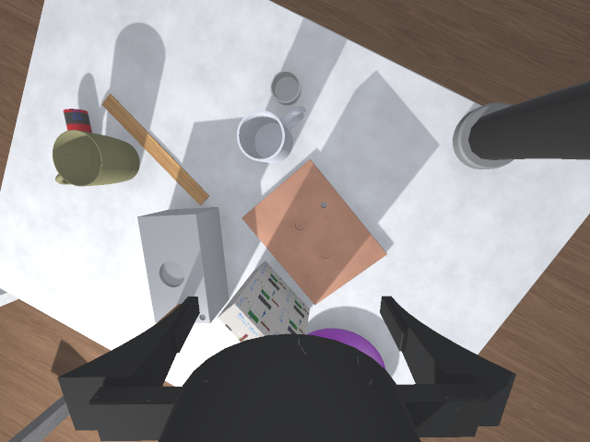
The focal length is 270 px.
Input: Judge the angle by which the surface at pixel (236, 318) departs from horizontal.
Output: Roughly 0°.
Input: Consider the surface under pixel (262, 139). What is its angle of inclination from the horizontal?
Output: Roughly 0°.
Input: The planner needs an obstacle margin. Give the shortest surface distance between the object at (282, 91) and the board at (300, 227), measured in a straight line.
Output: Roughly 3 inches.
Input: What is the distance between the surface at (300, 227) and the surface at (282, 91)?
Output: Roughly 9 inches.
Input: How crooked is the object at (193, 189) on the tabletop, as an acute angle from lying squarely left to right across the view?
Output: Roughly 46°.
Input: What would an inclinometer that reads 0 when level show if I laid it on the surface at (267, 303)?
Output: Roughly 90°.
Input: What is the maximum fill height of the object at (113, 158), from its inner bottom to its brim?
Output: Roughly 3 inches.
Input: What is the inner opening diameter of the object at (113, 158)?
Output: Roughly 3 inches.
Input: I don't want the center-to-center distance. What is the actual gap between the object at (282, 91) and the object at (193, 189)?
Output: Roughly 8 inches.
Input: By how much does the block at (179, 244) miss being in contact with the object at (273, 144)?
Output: Roughly 4 inches.
